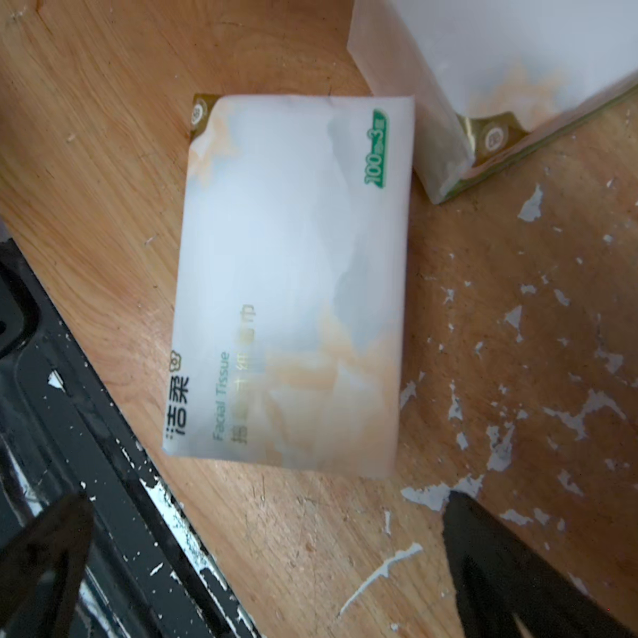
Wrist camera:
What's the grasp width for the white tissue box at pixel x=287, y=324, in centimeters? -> The white tissue box at pixel x=287, y=324: about 8.4 centimeters.
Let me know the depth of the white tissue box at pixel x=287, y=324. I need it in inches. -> That's 5.0 inches.
